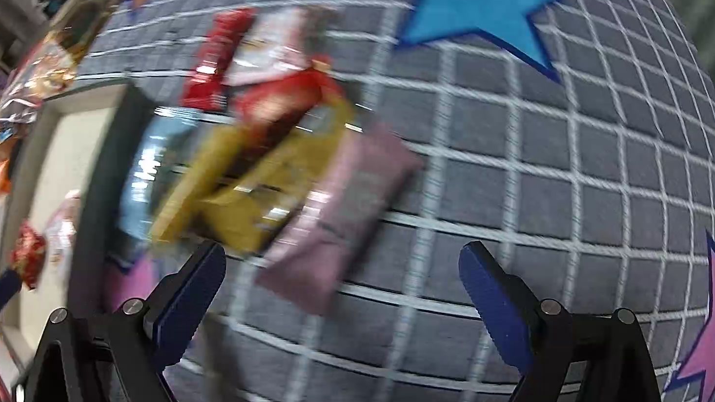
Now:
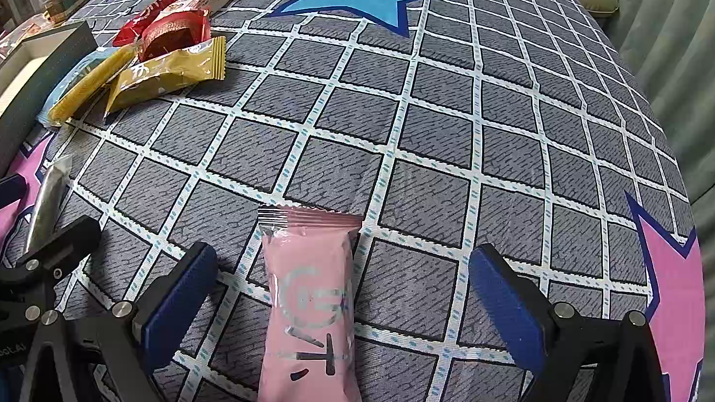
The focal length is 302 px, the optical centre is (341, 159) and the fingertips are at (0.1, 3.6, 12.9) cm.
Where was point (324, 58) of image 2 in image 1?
[495, 128]
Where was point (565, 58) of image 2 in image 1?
[669, 79]
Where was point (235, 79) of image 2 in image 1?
[410, 170]
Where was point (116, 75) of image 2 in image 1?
[234, 174]
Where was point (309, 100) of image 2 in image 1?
[499, 196]
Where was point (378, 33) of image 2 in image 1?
[533, 80]
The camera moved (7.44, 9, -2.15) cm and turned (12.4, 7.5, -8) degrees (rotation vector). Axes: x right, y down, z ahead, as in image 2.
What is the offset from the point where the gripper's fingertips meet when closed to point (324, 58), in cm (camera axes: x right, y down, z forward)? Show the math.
Match in image 1: (495, 128)
Lens distortion: significant, but it mostly cancels in the depth
Without the rotation = (495, 128) rotated by (-12.4, -7.5, 8) degrees = (447, 212)
Shift in y = 212 − 58 = 154 px
Pixels from centre = 212 − 159 = 53 px
Depth = (focal length × move down − pixels from centre × move ahead) ÷ shift = (302 × 9 − 53 × (-2.15)) ÷ 154 = (2718 − (-113.95)) ÷ 154 = 2831.95 ÷ 154 = 18.4 cm
Right of the camera ≈ -1.1 cm
Down from the camera ≈ -6.4 cm
Offset = (right, down, depth) − fingertips = (-1.1, -6.4, 18.4) − (0.1, 3.6, 12.9) = (-1.2, -10.0, 5.5) cm
Would closing now pinch that exact spot? no
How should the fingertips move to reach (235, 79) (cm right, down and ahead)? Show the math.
Match in image 1: (410, 170)
Lens distortion: small
Without the rotation = (410, 170) rotated by (-12.4, -7.5, 8) degrees = (364, 243)
Shift in y = 243 − 79 = 164 px
Pixels from centre = 243 − 159 = 84 px
Depth = (focal length × move down − pixels from centre × move ahead) ÷ shift = (302 × 9 − 84 × (-2.15)) ÷ 164 = (2718 − (-180.6)) ÷ 164 = 2898.6 ÷ 164 = 17.7 cm
Right of the camera ≈ -6.7 cm
Down from the camera ≈ -5.0 cm
Offset = (right, down, depth) − fingertips = (-6.7, -5.0, 17.7) − (0.1, 3.6, 12.9) = (-6.8, -8.6, 4.8) cm
Would closing now pinch that exact spot? no
